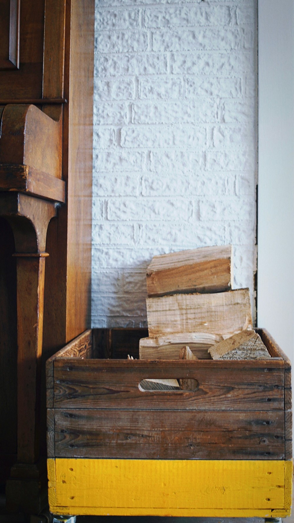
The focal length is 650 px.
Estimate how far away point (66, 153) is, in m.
1.299
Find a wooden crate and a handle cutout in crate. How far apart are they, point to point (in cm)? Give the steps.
Wooden crate: pixel (168, 433), depth ≈ 114.3 cm
Handle cutout in crate: pixel (168, 385), depth ≈ 123.9 cm
Gap across the image ≈ 6.8 cm
Depth gap = 123.9 - 114.3 = 9.6 cm
Distance = √(gap across the image² + depth gap²) = √(6.8² + 9.6²) = 11.8 cm
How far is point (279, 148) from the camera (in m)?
1.480
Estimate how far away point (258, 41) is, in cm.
148.2
